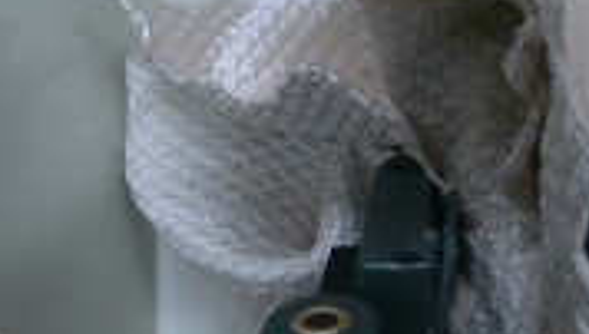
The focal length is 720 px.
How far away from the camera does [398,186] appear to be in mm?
90

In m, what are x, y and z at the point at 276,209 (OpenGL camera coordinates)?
(-0.002, -0.006, -0.111)

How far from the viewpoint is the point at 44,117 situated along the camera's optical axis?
0.462 ft

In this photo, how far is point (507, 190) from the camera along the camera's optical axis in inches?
3.39

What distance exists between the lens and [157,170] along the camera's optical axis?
12.1 centimetres

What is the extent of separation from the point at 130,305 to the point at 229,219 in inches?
0.81

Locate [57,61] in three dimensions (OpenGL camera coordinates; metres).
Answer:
(-0.044, 0.020, -0.146)

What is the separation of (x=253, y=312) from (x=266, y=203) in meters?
0.017

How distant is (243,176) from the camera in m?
0.113

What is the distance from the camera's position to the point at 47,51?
0.487 feet

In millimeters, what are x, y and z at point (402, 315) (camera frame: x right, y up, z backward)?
(11, -15, -73)

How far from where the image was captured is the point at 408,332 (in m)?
0.073

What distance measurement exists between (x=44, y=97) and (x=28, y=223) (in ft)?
0.076

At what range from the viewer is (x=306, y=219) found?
0.109m

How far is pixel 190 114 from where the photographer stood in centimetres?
12.0
